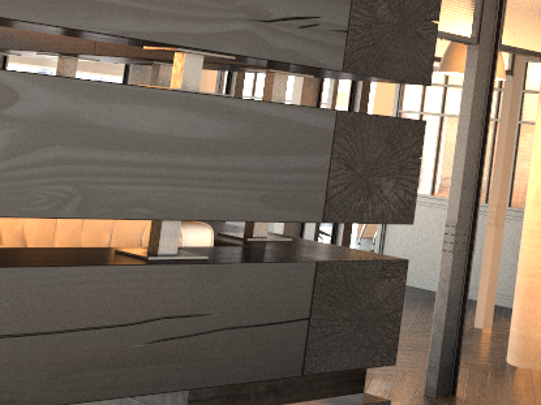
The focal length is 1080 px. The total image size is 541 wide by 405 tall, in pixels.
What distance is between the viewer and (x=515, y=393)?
6.89 meters

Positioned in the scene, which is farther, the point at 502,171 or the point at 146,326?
the point at 502,171

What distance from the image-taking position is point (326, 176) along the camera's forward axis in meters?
2.95

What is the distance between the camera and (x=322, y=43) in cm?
289

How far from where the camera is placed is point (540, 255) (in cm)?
760

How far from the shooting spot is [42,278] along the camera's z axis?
8.55 ft

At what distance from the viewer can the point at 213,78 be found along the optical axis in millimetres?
14851

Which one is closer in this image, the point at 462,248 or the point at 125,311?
the point at 125,311

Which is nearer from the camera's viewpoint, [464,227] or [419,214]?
[464,227]

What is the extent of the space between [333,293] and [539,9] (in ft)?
14.4

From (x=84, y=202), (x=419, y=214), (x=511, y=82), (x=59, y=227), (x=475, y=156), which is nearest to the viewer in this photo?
(x=84, y=202)

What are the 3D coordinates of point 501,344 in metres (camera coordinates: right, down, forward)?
(1.65, 1.12, 8.54)

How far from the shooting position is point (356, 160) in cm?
300

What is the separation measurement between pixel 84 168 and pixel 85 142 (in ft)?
0.18

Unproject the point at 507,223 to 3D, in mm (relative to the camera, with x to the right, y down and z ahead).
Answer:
(2092, 239, 10525)

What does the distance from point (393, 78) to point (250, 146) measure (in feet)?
1.45

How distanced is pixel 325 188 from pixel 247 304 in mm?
333

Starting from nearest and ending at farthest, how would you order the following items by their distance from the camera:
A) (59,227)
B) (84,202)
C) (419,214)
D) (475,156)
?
(84,202) < (59,227) < (475,156) < (419,214)

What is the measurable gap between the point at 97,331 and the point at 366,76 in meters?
0.86

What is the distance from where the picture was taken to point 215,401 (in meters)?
2.93

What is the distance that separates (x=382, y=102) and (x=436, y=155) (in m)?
5.04

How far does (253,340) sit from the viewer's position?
9.50 feet

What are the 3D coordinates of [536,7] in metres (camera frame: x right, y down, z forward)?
(1.55, -1.23, 6.89)
